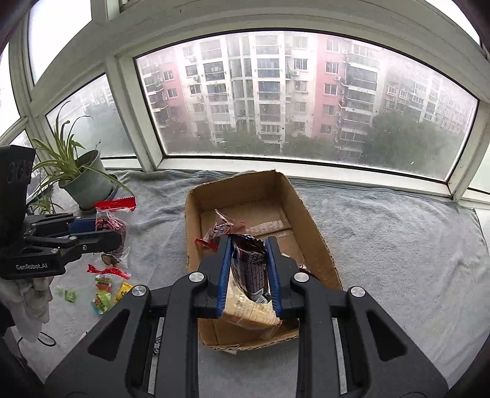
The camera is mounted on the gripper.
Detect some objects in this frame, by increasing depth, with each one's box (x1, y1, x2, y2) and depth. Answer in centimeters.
1. yellow candy wrapper: [114, 282, 133, 304], 24.5 cm
2. cardboard box: [185, 171, 342, 351], 35.3 cm

